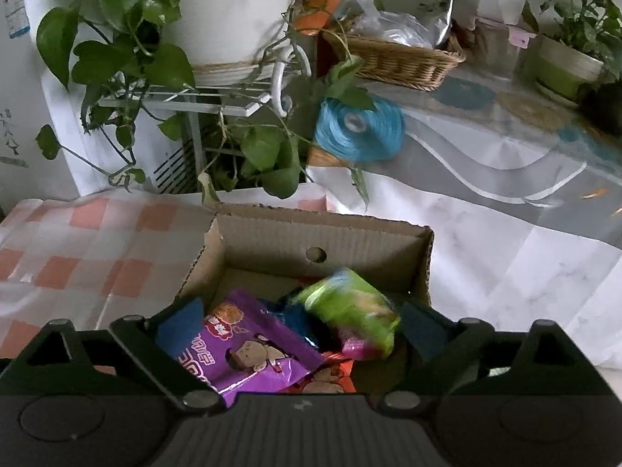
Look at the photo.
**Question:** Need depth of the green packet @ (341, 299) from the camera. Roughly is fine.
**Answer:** 24 centimetres

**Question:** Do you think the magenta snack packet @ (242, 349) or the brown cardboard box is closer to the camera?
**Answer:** the magenta snack packet

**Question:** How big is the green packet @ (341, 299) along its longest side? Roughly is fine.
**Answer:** 7 centimetres

